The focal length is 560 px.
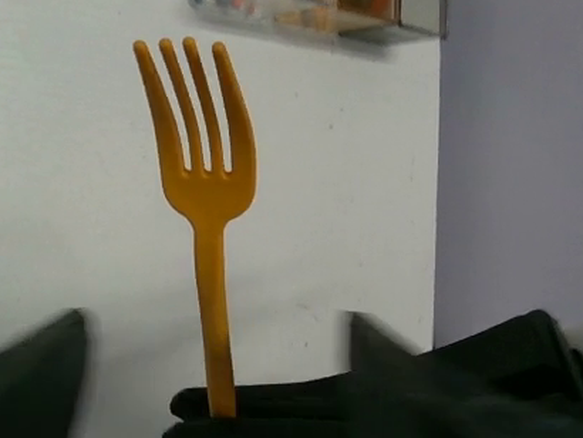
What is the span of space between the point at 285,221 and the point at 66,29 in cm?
22.7

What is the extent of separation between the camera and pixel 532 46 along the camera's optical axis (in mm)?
635

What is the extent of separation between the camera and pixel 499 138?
0.66 meters

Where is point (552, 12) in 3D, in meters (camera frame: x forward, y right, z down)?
(0.620, 0.268, -0.213)

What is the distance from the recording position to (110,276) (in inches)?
13.86

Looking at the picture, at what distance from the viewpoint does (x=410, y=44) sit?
59.7 cm

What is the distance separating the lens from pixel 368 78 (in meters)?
0.55

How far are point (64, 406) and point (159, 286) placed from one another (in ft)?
0.86

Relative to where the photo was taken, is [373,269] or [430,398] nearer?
[430,398]

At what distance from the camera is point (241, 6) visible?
418mm

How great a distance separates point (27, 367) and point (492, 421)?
0.270ft

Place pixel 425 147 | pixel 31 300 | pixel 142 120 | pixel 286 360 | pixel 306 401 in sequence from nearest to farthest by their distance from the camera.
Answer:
pixel 306 401, pixel 31 300, pixel 142 120, pixel 286 360, pixel 425 147

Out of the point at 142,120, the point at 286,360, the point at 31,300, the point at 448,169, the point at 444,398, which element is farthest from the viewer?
the point at 448,169

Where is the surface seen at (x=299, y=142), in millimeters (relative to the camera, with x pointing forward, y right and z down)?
(481, 6, -64)

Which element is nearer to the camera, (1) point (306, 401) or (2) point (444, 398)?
(2) point (444, 398)

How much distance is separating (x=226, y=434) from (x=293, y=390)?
0.03 metres

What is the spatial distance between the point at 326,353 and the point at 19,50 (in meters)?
0.36

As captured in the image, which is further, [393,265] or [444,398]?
[393,265]

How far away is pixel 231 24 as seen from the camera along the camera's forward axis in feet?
1.37

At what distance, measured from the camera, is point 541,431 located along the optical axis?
0.232ft

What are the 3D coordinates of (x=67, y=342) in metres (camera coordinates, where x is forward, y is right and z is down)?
(0.126, -0.053, 0.029)

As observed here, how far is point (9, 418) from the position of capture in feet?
0.30

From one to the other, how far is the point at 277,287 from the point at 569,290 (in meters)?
0.35
